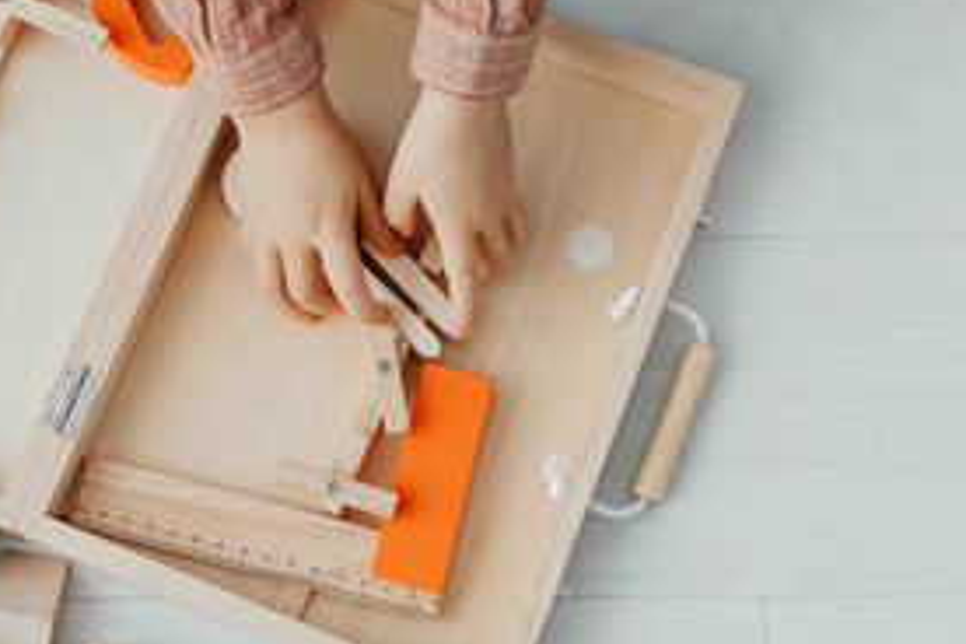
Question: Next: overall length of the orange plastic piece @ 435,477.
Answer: Roughly 94 mm

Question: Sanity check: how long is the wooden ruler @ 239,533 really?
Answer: Roughly 165 mm

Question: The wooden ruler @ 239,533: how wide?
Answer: Roughly 30 mm

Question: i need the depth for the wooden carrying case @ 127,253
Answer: Roughly 840 mm

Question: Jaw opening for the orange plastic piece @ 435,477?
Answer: Roughly 30 mm

